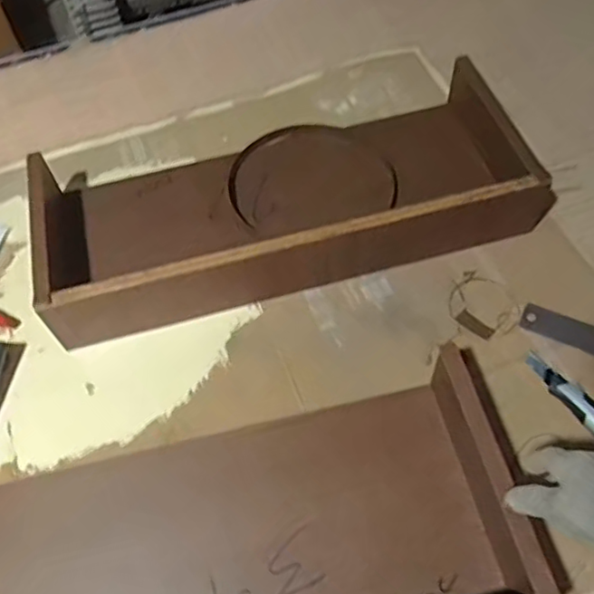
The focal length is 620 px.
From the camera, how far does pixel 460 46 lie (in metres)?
1.26

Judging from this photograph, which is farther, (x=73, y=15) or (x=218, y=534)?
(x=73, y=15)

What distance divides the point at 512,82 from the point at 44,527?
1.11 meters

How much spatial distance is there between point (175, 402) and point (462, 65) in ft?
2.20

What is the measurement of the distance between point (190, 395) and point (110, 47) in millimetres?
798

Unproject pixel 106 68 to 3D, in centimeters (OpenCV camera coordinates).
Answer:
(-38.1, -45.7, 123.8)

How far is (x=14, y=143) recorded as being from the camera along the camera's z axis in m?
1.10

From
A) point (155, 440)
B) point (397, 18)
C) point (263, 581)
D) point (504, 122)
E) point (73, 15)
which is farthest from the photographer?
point (73, 15)

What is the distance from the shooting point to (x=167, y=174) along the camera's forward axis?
1010 mm

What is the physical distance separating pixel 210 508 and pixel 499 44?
1.01 metres

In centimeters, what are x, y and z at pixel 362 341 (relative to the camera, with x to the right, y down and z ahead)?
(9.1, 6.2, 85.5)

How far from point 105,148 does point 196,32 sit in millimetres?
355

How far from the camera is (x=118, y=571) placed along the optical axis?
2.265ft

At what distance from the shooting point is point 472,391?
2.230ft

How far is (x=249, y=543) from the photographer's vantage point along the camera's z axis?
69.7 cm

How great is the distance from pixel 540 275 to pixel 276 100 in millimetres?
549

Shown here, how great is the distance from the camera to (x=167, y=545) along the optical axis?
0.70 m

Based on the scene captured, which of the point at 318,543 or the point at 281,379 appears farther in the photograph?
the point at 281,379

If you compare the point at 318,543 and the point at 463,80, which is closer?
the point at 318,543

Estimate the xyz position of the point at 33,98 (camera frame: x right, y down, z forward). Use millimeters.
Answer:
(-501, -378, 1179)

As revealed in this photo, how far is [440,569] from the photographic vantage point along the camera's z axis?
0.67 meters

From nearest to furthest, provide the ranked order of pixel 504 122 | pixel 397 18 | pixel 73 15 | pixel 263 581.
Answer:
pixel 263 581
pixel 504 122
pixel 397 18
pixel 73 15

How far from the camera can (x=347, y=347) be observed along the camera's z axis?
852mm
